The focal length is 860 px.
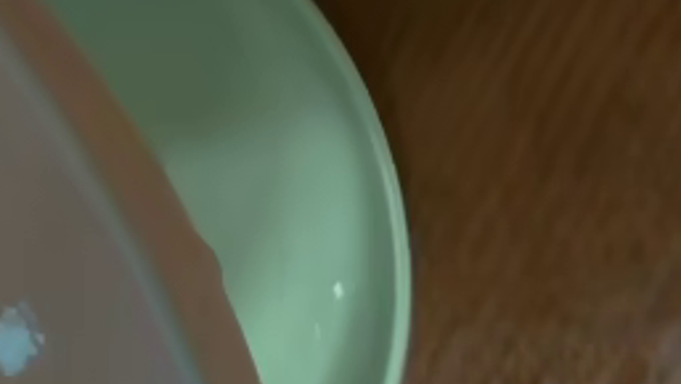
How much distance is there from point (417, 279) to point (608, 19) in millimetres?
67

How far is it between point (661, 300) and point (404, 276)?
5.5 centimetres

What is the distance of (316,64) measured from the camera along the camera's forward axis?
192 mm

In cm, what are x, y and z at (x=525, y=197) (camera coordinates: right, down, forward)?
(4.0, 0.2, 19.1)

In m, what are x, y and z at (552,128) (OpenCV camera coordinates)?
(0.044, -0.013, 0.189)

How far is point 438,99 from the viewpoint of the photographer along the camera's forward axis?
0.636 feet

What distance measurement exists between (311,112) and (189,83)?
30 mm

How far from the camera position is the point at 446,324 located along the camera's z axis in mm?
197

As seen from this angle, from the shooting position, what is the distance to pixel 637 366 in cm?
18.9

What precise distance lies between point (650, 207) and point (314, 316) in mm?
76

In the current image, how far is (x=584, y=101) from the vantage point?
18.8 centimetres

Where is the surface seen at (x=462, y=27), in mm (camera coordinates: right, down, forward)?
(25, -34, 192)

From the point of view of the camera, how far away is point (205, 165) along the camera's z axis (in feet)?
0.664

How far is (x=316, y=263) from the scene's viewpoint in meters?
0.198

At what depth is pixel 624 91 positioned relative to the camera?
186mm

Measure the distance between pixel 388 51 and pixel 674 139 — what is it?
62 millimetres

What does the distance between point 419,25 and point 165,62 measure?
0.058 m

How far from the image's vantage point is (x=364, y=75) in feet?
0.645
